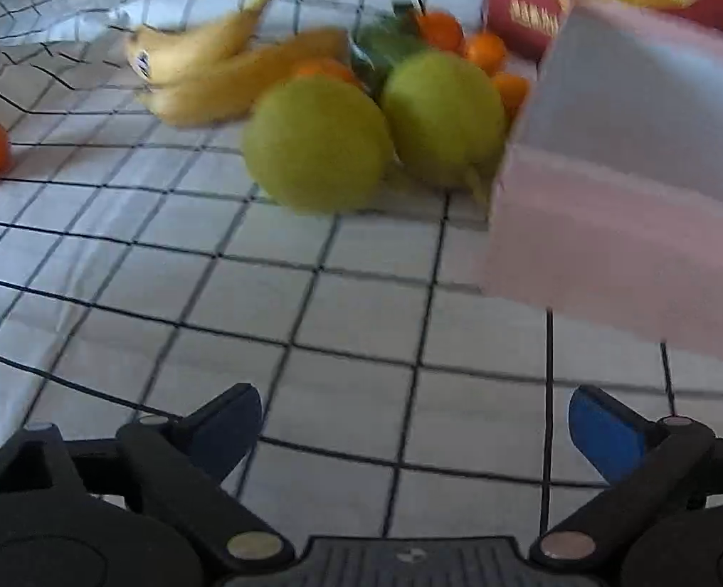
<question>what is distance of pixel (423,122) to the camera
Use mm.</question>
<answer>Approximately 217 mm.</answer>
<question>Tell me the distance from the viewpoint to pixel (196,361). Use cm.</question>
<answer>19.2 cm.</answer>
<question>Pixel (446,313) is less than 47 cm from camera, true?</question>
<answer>yes</answer>
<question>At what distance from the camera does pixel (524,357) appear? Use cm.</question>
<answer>Close to 18.5 cm.</answer>
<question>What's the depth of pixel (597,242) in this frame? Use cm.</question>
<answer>Approximately 16.1 cm.</answer>
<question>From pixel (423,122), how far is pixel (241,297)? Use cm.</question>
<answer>Roughly 10.6 cm in a straight line.</answer>
